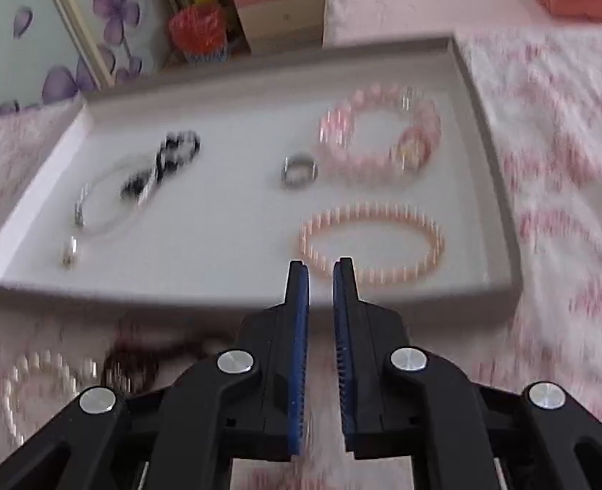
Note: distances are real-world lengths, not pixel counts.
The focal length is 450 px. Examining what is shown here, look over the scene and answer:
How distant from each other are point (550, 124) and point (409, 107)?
0.09 metres

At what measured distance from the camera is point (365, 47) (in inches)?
11.56

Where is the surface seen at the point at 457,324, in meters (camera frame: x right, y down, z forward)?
(0.063, 0.034, 0.175)

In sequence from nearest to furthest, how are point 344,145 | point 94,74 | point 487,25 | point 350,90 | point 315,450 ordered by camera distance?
point 315,450
point 344,145
point 350,90
point 487,25
point 94,74

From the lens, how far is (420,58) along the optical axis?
0.29 m

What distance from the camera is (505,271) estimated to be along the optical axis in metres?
0.18

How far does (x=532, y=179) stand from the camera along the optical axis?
0.22 meters

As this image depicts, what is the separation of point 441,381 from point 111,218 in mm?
264

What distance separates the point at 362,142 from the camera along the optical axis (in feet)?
0.88

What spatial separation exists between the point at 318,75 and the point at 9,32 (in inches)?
50.98

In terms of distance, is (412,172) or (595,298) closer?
(595,298)

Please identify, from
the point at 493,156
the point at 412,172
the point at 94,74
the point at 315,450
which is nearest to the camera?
the point at 315,450

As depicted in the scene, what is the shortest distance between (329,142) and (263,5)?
5.843 feet

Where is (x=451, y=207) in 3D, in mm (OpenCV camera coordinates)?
(78, -18, 223)

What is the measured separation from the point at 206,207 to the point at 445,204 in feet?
0.46

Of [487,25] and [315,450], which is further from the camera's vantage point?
[487,25]

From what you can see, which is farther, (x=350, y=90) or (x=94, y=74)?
(x=94, y=74)

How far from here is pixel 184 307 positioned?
187 millimetres

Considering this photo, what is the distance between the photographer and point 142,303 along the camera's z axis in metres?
0.19

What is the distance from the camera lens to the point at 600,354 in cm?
15.5

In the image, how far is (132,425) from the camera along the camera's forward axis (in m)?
0.07

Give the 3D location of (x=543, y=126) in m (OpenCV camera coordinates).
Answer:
(0.152, -0.069, 0.243)

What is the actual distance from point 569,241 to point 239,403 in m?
0.18
